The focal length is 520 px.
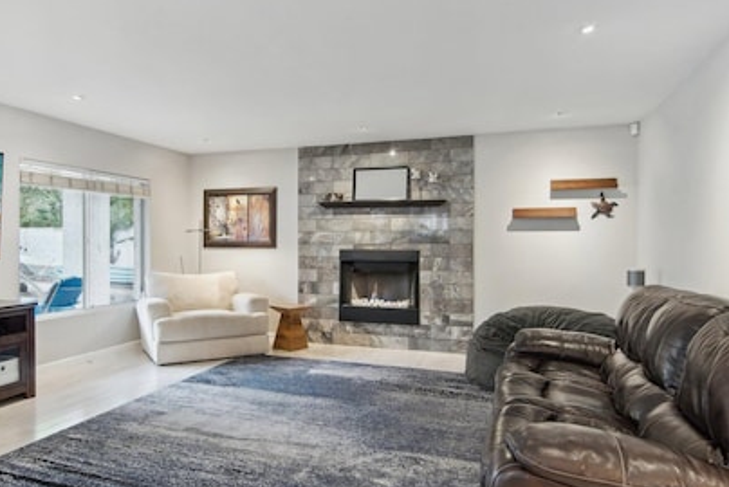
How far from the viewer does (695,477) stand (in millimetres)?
1482

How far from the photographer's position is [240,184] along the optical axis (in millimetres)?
6710

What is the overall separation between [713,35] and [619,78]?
2.60 ft

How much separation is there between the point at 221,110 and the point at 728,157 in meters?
3.70

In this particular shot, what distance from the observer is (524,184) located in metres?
5.77

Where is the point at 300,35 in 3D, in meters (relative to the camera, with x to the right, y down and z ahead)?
(-0.38, -1.19, 2.94)

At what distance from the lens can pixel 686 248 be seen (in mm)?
3950

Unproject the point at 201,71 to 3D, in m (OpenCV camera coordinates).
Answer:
(-1.14, -1.19, 3.48)

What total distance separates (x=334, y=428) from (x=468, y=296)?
2.92 metres

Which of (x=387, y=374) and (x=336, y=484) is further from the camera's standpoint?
(x=387, y=374)

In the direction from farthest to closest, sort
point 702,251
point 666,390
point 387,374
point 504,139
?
point 504,139 → point 387,374 → point 702,251 → point 666,390

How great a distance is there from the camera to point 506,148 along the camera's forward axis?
5813mm

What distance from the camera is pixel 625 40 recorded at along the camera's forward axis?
320 centimetres

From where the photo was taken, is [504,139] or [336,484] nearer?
[336,484]

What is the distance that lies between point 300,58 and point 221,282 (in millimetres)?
3312

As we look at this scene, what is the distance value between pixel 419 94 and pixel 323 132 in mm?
1625

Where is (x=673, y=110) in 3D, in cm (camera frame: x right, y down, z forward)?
(237, -103, 431)

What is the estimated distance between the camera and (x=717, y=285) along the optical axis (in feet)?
11.0

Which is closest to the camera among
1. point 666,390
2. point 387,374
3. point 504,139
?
point 666,390

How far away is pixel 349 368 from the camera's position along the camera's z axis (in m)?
5.04

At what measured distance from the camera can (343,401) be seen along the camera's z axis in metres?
4.01

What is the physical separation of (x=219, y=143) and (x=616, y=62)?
4.22 meters

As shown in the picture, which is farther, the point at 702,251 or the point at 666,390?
the point at 702,251
